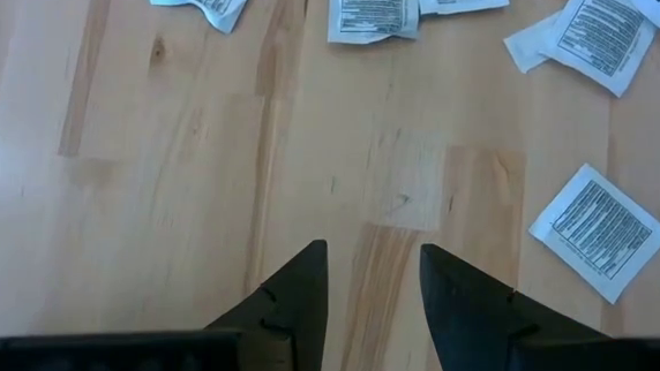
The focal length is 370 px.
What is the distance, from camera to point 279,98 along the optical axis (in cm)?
21.3

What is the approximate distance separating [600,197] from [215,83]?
22.1 centimetres

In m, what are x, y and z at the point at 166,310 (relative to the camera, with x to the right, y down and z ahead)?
(-0.088, 0.067, 0.202)

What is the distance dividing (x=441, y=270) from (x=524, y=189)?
13.6cm

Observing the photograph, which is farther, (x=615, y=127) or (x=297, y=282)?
(x=615, y=127)

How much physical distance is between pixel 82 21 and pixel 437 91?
214 mm

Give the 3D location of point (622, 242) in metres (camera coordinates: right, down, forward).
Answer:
(0.153, 0.030, 0.188)

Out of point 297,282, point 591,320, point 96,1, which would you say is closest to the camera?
point 297,282

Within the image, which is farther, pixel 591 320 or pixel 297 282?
pixel 591 320

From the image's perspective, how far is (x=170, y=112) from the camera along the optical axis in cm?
21.7

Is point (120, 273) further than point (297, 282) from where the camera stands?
Yes

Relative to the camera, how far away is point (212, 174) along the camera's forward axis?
0.210 m

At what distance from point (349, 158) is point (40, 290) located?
7.26 inches

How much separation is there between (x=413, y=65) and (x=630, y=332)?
181 millimetres

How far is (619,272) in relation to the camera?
186mm

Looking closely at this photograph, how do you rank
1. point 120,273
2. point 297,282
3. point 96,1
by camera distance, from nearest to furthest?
point 297,282
point 120,273
point 96,1

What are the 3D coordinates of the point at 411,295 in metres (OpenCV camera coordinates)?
(0.043, 0.058, 0.193)

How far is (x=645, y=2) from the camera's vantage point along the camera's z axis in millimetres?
203

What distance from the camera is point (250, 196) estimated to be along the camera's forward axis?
207mm

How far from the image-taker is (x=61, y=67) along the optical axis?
0.226m

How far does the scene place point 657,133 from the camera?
0.194 metres

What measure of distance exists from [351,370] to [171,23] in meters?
0.221

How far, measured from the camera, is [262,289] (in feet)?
0.245
